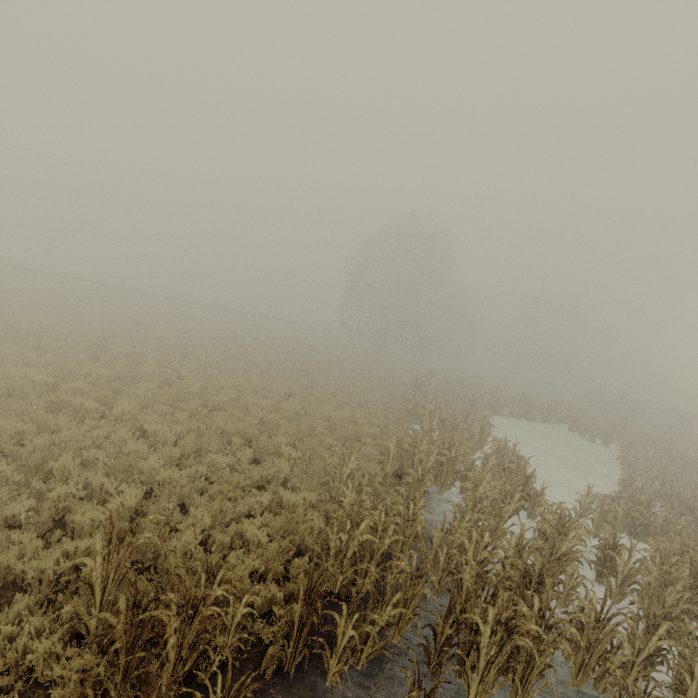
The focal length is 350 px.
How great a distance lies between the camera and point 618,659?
575cm

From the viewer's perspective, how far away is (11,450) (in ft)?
25.0

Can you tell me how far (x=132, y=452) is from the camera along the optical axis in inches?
336

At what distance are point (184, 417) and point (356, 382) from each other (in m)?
13.0

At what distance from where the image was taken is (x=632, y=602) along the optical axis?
6488 millimetres

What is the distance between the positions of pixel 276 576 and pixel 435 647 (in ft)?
9.45

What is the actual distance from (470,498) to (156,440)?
28.0 ft

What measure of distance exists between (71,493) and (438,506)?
9410mm

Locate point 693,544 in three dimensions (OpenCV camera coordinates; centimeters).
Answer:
(882, 502, 895)

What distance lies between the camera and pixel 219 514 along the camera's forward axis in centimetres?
709

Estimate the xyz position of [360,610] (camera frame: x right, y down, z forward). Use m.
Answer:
(0.20, 4.67, 6.25)

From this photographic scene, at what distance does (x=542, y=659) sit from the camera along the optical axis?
5.04m

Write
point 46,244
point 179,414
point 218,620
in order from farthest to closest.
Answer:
1. point 46,244
2. point 179,414
3. point 218,620

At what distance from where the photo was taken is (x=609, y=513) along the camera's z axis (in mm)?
11320

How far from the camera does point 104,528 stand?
20.5 feet

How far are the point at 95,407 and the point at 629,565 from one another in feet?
48.1

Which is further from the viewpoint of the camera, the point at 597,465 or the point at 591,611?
the point at 597,465

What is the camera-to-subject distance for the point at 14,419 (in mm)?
8539

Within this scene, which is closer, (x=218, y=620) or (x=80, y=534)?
(x=218, y=620)

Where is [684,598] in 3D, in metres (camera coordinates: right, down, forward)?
(7.05, 5.24, 7.34)

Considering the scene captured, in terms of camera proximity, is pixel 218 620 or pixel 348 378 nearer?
pixel 218 620

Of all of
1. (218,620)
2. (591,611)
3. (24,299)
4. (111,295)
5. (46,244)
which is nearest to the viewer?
(218,620)
